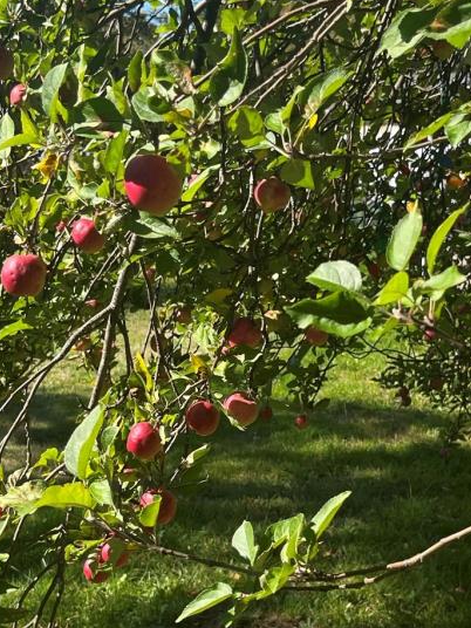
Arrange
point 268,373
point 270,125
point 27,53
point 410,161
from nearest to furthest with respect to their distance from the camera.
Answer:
point 270,125 < point 268,373 < point 27,53 < point 410,161

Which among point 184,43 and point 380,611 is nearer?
point 184,43

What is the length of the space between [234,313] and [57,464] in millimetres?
434

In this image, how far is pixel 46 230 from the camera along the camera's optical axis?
203cm

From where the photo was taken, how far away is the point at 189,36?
210 cm

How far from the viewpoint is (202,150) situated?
141cm

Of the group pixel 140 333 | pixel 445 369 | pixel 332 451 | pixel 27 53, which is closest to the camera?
pixel 27 53

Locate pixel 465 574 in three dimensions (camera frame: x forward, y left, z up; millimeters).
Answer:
(3872, -950, -1076)

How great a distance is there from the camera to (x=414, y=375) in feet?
12.2

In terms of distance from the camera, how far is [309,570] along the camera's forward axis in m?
1.18

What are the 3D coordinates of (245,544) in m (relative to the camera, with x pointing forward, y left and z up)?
(1.15, -0.01, -0.28)

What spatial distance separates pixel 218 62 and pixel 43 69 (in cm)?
38

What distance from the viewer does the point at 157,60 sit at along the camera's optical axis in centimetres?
153

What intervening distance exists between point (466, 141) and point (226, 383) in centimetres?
110

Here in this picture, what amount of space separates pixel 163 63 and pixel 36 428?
14.9ft

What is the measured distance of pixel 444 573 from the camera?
390 cm

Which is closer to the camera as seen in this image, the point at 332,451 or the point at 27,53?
the point at 27,53

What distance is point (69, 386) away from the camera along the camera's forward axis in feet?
22.3

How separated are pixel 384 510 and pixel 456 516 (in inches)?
13.4

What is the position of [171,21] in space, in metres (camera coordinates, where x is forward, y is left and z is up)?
(2.22, 0.14, 0.65)

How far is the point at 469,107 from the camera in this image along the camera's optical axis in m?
1.24

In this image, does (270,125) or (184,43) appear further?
(184,43)

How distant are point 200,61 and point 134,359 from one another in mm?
603
